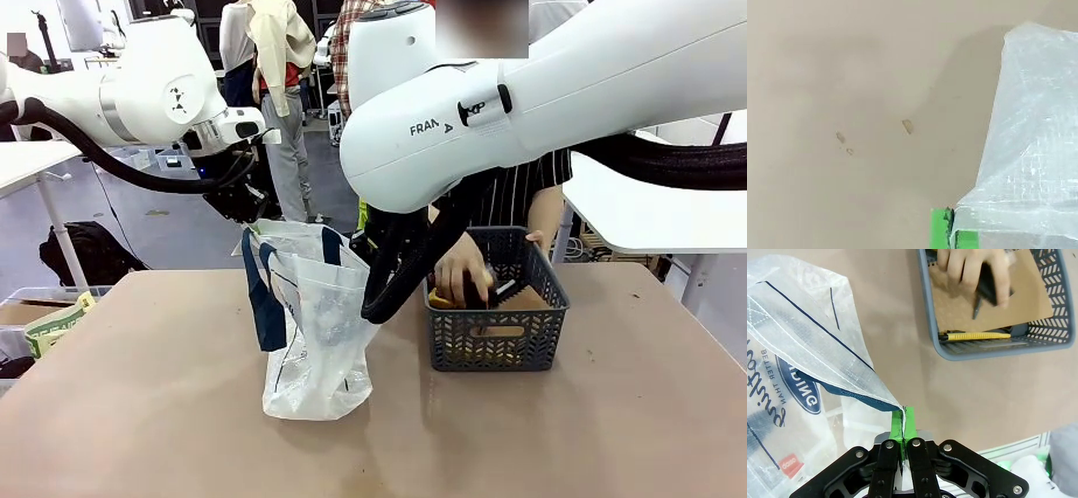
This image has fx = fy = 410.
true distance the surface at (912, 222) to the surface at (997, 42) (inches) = 6.7
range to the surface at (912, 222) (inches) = 13.9
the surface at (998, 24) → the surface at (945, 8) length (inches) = 1.8
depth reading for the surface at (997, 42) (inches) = 12.8
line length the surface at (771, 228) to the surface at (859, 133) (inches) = 5.0
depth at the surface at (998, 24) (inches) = 12.7
